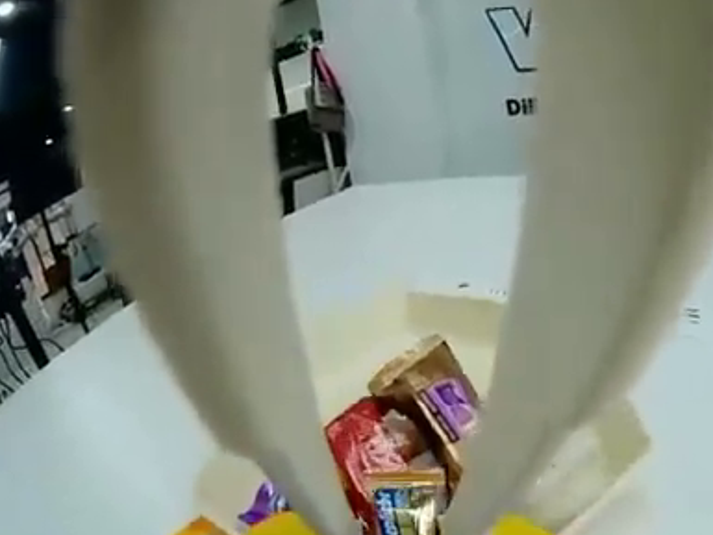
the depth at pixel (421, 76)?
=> 211.2cm
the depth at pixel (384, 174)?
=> 248.5cm
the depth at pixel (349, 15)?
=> 214.7cm
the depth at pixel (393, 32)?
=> 206.3cm
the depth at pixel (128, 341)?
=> 41.7cm
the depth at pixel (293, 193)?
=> 229.9cm
